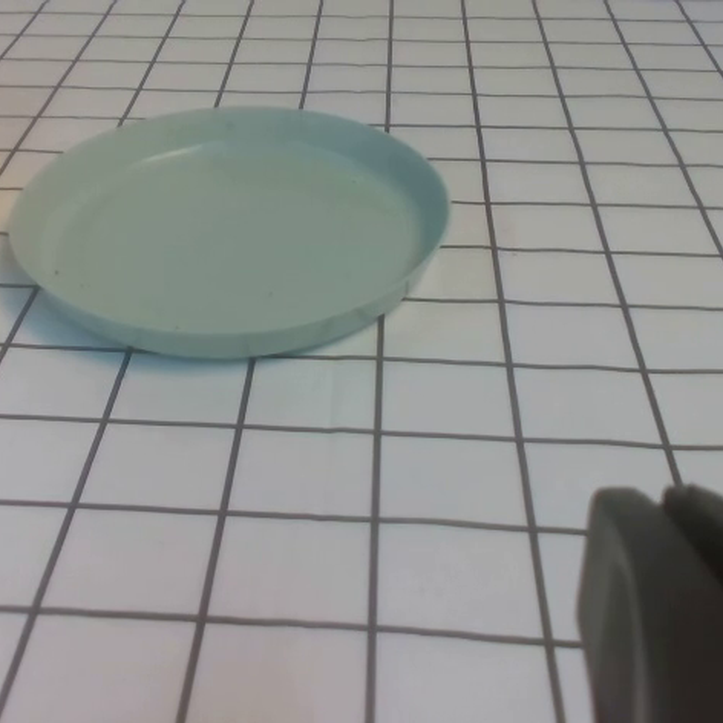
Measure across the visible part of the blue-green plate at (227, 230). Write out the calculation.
Physical size ~ 18.9 cm
Opposite edges: (13, 252), (449, 214)
Size in the image = sqrt((449 - 13)**2 + (252 - 214)**2) = 438 px
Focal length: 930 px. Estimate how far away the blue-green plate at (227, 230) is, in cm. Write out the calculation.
Distance = focal length * physical size / size in the image = 930 * 18.9 / 438 = 40.1 cm
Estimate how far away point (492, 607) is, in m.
0.28
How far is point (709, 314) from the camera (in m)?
0.38
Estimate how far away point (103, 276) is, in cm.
39.9
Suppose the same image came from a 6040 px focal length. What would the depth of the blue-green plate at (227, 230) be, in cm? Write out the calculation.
Distance = focal length * physical size / size in the image = 6040 * 18.9 / 438 = 260.6 cm
